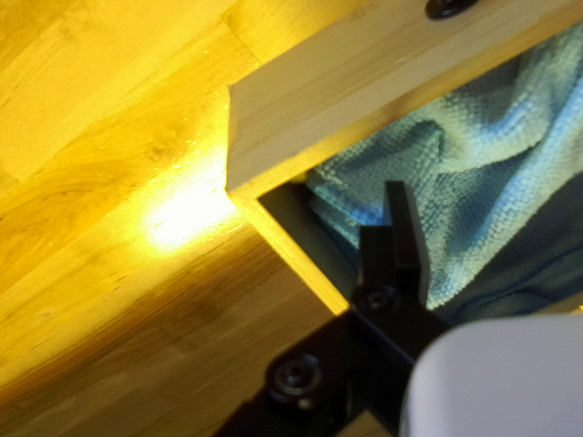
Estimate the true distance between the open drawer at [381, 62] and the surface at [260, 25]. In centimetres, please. 14.1 centimetres.
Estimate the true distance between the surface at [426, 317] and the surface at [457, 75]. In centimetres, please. 6.4 centimetres.
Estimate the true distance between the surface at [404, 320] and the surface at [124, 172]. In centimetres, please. 25.6 centimetres.
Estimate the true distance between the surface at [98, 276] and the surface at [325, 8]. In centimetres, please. 23.2 centimetres.
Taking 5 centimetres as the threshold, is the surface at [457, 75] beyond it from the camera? Yes.
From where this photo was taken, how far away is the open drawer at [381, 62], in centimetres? 14.5 centimetres.
